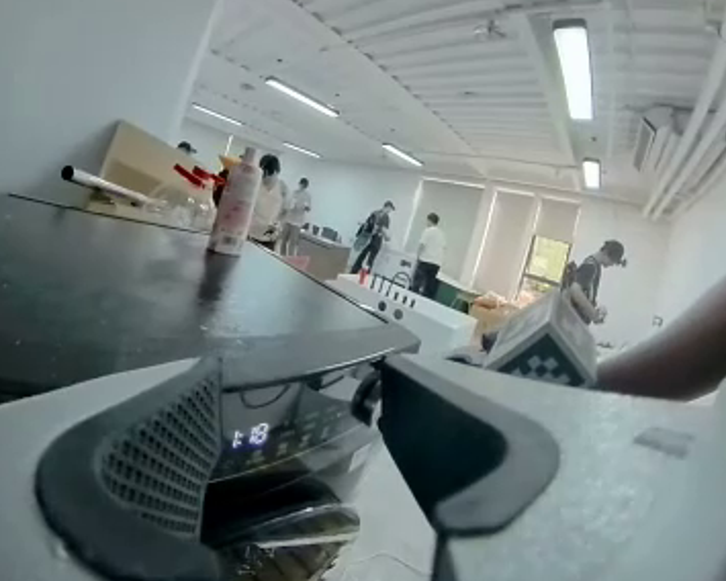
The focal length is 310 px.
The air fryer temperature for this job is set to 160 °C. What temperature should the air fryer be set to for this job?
It should be set to 160 °C.
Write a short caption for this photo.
Gripper's view of a busy white workroom
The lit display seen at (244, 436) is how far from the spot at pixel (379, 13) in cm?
Close to 282 cm.
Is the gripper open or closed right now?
The gripper is open, with a gap between its two fingers.
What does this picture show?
A tilted wide-angle view past two dark gripper fingers shows a black appliance with a lit display, a dark tabletop with a bottle on it, and several people standing in a bright white room.
